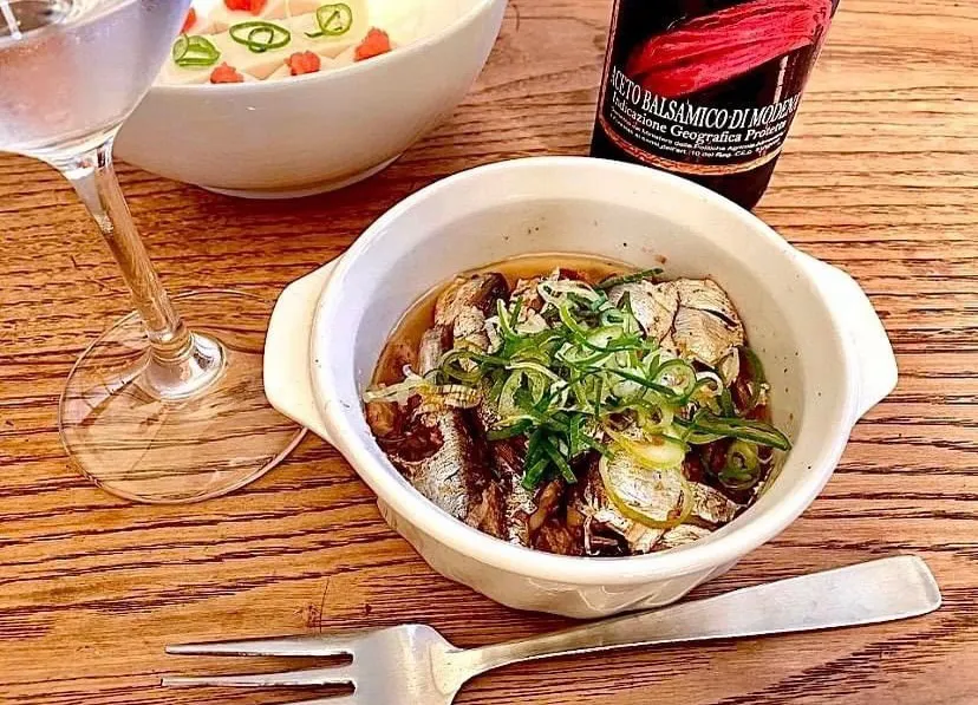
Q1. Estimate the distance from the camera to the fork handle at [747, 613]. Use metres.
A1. 0.394m.

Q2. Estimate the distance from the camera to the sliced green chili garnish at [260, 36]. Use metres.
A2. 0.517m.

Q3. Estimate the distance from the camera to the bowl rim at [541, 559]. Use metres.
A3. 0.351m.

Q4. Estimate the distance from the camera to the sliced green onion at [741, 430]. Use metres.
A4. 0.402m.

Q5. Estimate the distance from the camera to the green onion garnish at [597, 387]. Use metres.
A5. 0.402m.

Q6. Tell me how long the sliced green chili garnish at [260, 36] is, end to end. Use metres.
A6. 0.022m.

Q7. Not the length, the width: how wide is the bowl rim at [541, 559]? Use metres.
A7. 0.131m.

